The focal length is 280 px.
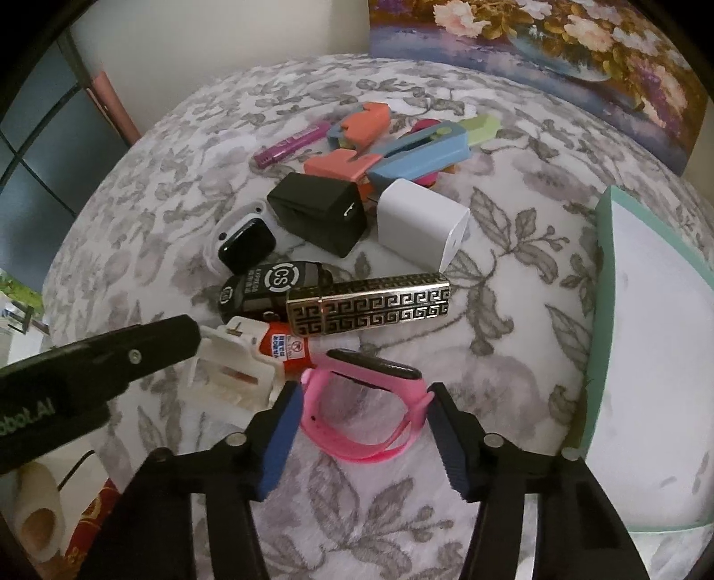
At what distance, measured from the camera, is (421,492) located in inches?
4.47

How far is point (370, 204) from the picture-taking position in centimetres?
15.9

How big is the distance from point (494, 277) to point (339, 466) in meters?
0.136

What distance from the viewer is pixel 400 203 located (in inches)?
5.06

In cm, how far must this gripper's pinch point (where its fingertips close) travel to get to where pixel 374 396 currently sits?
1.0

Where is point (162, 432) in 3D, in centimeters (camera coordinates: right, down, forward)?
(-13.7, 8.1, 13.9)

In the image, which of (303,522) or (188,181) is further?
(188,181)

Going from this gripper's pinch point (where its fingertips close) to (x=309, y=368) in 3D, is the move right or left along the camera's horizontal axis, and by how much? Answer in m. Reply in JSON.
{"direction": "left", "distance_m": 0.026}

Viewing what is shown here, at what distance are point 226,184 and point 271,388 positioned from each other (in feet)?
0.679

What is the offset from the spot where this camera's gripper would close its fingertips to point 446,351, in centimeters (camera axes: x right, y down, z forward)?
(4.3, -1.7, 0.9)

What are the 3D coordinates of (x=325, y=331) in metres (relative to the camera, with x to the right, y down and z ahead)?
(-0.017, 0.008, 0.129)

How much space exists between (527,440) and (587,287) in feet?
0.355

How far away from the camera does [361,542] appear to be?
0.106 metres

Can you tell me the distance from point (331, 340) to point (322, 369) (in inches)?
0.69

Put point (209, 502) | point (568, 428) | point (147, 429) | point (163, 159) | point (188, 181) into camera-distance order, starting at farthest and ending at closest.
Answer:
point (163, 159) > point (188, 181) > point (147, 429) > point (568, 428) > point (209, 502)

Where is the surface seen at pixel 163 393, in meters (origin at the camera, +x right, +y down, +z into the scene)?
(-0.140, 0.056, 0.150)

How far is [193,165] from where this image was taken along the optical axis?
0.249 m

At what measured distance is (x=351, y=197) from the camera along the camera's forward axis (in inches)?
5.59

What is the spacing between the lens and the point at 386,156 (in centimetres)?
15.1

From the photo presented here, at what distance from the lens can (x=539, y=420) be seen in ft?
0.383

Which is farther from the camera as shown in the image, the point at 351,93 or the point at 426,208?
the point at 351,93

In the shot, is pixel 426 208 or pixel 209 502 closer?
pixel 209 502

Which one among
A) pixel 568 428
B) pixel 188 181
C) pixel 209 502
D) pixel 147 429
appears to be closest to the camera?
pixel 209 502

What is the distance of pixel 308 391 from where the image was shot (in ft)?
0.395

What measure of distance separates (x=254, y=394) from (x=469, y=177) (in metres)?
0.205

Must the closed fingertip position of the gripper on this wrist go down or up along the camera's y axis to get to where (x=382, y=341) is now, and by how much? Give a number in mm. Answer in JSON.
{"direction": "up", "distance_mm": 22}

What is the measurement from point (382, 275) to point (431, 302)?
1.51 inches
